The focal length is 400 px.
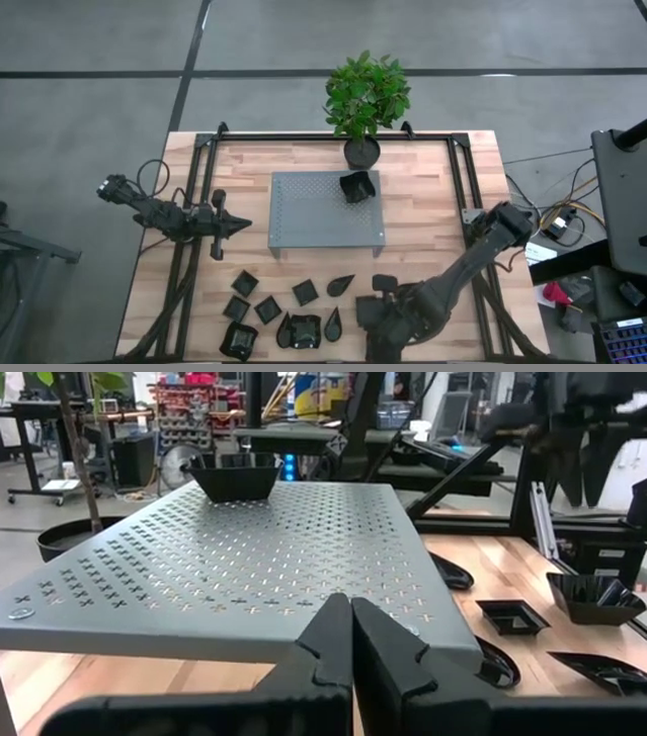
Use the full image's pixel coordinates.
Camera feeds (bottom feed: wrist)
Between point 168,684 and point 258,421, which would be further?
point 258,421

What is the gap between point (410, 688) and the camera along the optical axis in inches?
2.41

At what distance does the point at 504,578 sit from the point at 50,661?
58.9 centimetres

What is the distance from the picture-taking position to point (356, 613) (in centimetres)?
9.3

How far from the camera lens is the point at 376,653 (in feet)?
0.247

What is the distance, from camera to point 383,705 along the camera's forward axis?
7.4 cm

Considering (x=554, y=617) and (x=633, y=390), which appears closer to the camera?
(x=633, y=390)

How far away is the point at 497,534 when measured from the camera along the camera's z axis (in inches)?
30.74

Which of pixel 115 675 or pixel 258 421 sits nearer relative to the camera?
pixel 115 675

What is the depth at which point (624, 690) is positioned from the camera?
0.361 meters

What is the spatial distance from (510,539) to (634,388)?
0.427 meters

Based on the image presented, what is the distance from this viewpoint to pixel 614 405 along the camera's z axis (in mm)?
368

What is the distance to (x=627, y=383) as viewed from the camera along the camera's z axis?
350mm

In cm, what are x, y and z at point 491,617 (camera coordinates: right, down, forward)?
(20.9, 7.8, 49.5)

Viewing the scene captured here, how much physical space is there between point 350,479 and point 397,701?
0.697 m

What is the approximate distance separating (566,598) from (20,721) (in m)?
0.588

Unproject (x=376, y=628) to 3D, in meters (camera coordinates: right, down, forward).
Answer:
(0.011, 0.016, 0.085)
